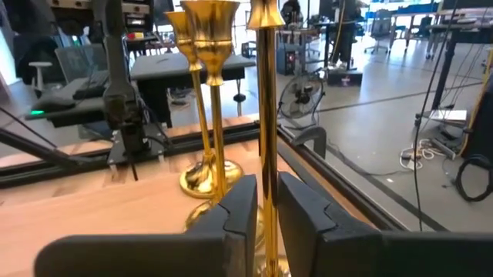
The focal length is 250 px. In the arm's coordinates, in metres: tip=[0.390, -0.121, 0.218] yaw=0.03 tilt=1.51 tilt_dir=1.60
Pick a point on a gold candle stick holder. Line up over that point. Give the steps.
Gold candle stick holder: pixel (196, 178)
Where the gripper would land: (269, 181)
Gap right in the image ~ -0.064 m
Gap up in the image ~ 0.124 m
Image right, in the arm's axes = (cos(yaw), sin(yaw)) = (cos(0.03), sin(0.03)) = (1.000, 0.030)
Image up, in the arm's axes = (-sin(yaw), cos(yaw)) = (-0.030, 1.000)
Move = gap right * image right + gap up * image up = -0.064 * (1.000, 0.030) + 0.124 * (-0.030, 1.000) = (-0.068, 0.122) m
Goal = tip + move = (0.390, -0.121) + (-0.068, 0.122) = (0.322, 0.001) m
Distance to move = sqrt((-0.068)**2 + 0.122**2) = 0.140 m
Already lined up (within 0.02 m)? 0.140 >= 0.02, so no
